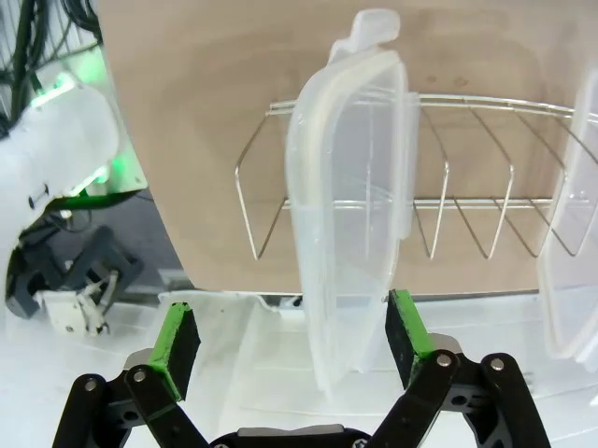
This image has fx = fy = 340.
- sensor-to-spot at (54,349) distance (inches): 60.9
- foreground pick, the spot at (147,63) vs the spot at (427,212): spot at (147,63)
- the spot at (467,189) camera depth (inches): 10.4
